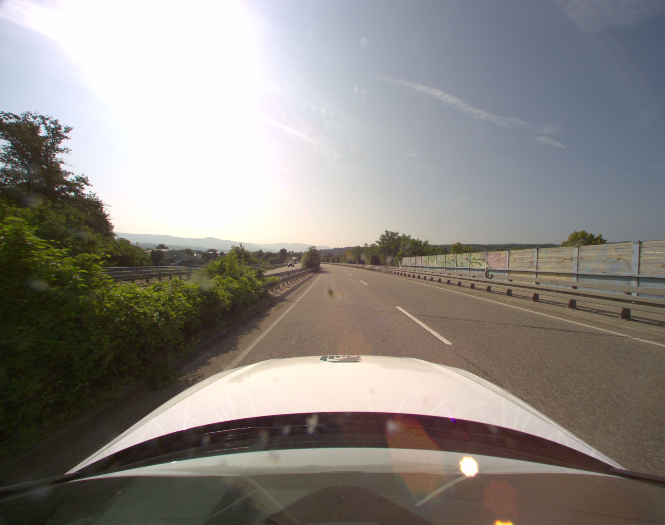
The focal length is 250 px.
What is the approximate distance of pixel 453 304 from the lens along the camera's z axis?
338 inches

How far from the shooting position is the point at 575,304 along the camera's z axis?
736 cm

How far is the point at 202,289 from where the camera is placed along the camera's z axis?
16.7 feet

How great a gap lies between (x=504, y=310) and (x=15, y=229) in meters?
9.64

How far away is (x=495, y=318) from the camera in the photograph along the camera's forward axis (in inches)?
254

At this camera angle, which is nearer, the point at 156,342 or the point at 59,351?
the point at 59,351

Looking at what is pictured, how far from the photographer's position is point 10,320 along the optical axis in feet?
7.12

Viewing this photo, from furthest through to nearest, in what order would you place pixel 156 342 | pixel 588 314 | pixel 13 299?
1. pixel 588 314
2. pixel 156 342
3. pixel 13 299

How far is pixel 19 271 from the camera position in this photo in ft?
8.04

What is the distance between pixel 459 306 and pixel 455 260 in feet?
44.7

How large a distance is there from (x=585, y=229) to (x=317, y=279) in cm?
6277

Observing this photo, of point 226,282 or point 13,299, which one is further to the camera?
point 226,282

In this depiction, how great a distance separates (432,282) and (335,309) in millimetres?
10385

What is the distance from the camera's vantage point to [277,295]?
1130cm

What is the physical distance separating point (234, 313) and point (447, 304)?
6.92m

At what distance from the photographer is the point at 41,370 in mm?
2176

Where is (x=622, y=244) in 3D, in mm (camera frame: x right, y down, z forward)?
(9885, -581, 8638)

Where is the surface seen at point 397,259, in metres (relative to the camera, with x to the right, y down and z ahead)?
(9.28, -0.32, 38.41)

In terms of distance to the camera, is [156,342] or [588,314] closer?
[156,342]

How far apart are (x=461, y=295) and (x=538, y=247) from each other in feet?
17.5

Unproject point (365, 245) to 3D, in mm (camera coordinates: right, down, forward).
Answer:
(7870, -4398, 69592)

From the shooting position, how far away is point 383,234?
160 feet

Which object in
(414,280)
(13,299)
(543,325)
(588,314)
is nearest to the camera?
(13,299)
